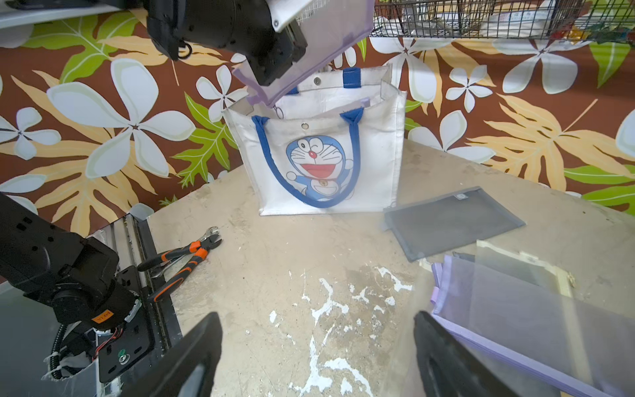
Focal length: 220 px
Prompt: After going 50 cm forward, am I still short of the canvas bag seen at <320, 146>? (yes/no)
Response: No

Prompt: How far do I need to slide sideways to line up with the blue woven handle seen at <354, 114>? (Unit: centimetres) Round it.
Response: Right: 5 cm

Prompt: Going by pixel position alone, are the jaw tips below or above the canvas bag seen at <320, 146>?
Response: Below

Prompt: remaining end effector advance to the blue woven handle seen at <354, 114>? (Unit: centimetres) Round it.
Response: 29 cm

